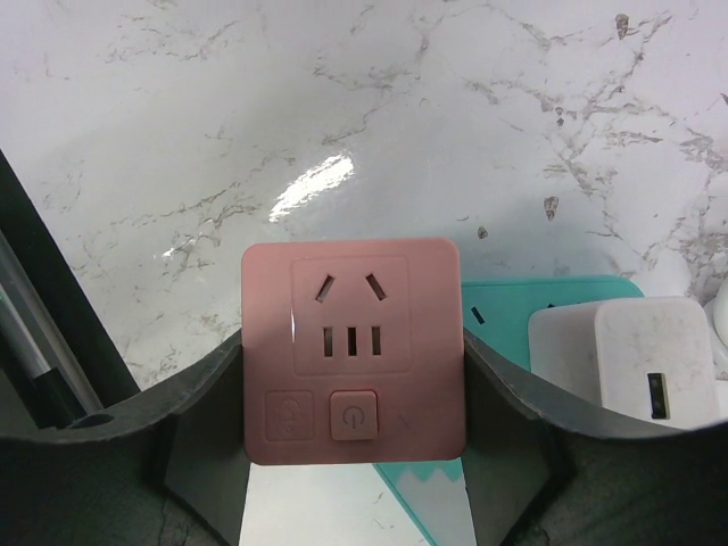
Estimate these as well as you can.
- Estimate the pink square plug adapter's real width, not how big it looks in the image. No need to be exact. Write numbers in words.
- six centimetres
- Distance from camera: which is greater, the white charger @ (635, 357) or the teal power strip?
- the teal power strip
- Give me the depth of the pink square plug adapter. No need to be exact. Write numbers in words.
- twelve centimetres
